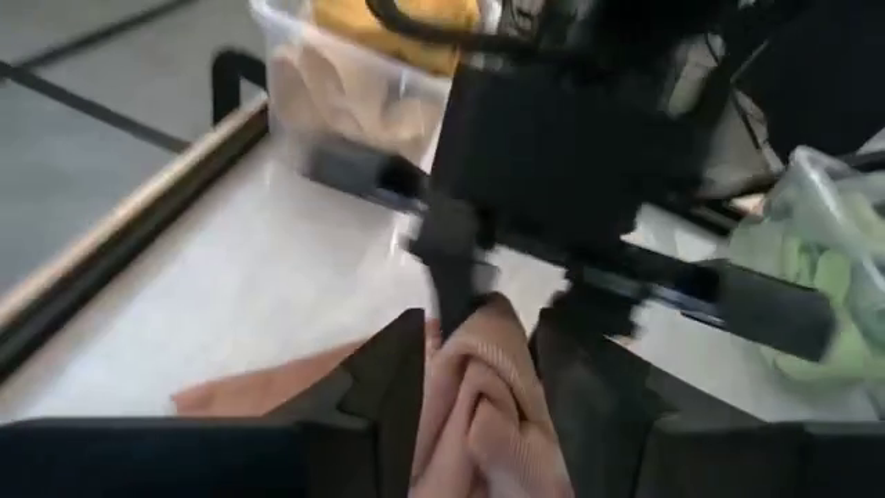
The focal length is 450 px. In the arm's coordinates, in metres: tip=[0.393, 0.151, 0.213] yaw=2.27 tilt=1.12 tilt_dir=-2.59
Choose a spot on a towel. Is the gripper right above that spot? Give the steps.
Towel: pixel (477, 363)
Where the gripper would land: below the picture
Error right in the picture ~ 0.012 m
Error up in the picture ~ 0.015 m
Picture right, in the arm's axes = (cos(yaw), sin(yaw)) = (cos(2.27), sin(2.27)) = (-0.644, 0.765)
Picture up, in the arm's axes = (-sin(yaw), cos(yaw)) = (-0.765, -0.644)
Move = error right * picture right + error up * picture up = 0.012 * (-0.644, 0.765) + 0.015 * (-0.765, -0.644) = (-0.019, 0.000) m
New position = tip + move = (0.393, 0.151) + (-0.019, 0.000) = (0.374, 0.151) m
Distance to move = sqrt((-0.019)**2 + 0.000**2) = 0.019 m
Lined up (within 0.02 m)? 0.019 < 0.02, so yes
